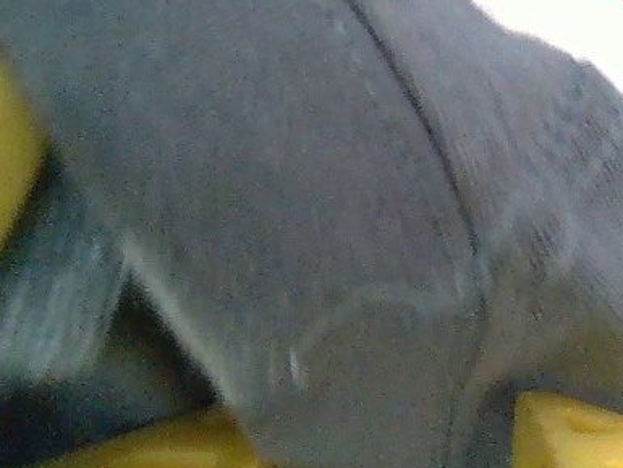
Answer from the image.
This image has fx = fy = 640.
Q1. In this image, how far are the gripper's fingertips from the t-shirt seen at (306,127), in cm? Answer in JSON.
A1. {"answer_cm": 5.3}

